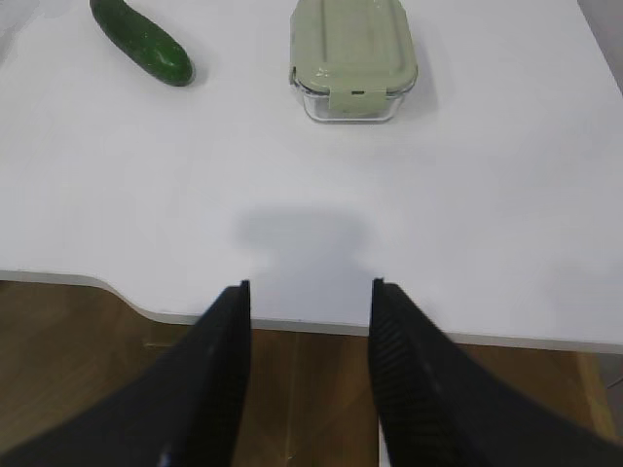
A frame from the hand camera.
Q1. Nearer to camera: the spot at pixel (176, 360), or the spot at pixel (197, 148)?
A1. In this photo, of the spot at pixel (176, 360) and the spot at pixel (197, 148), the one closer to the camera is the spot at pixel (176, 360).

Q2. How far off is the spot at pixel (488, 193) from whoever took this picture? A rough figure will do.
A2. Looking through the camera, the spot at pixel (488, 193) is about 398 mm away.

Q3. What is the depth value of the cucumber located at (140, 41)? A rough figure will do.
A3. The distance from the camera to the cucumber located at (140, 41) is 439 mm.

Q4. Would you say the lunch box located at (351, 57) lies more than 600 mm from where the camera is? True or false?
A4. False.

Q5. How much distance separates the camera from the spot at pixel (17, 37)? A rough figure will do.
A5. In this image, the depth of the spot at pixel (17, 37) is roughly 496 mm.

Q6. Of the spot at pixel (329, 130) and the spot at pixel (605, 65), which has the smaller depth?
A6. Between the spot at pixel (329, 130) and the spot at pixel (605, 65), the one more in the foreground is the spot at pixel (329, 130).

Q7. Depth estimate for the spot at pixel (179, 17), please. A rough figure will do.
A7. The scene depth at the spot at pixel (179, 17) is 528 mm.

